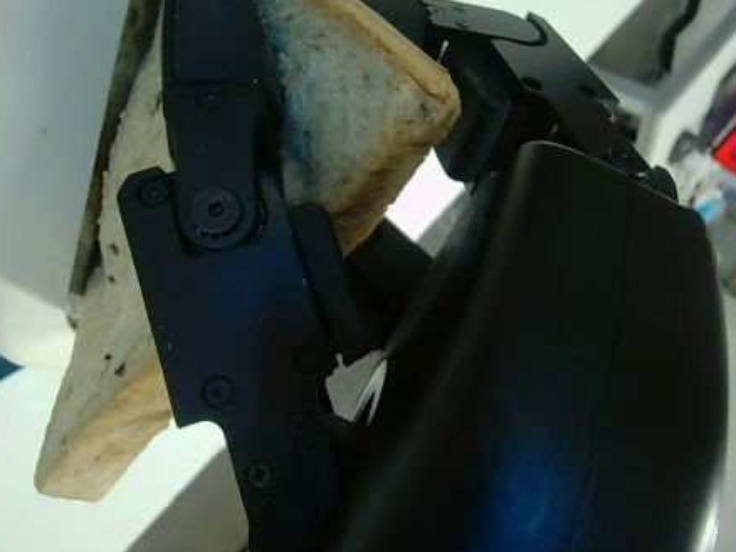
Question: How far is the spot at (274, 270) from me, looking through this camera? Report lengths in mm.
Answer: roughly 76 millimetres

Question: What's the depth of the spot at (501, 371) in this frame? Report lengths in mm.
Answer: roughly 59 millimetres

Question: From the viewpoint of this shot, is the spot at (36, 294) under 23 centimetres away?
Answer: yes

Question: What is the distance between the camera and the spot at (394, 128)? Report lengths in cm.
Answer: roughly 8.8 centimetres

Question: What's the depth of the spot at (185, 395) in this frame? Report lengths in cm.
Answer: roughly 7.4 centimetres

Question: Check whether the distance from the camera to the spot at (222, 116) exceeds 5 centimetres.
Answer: yes

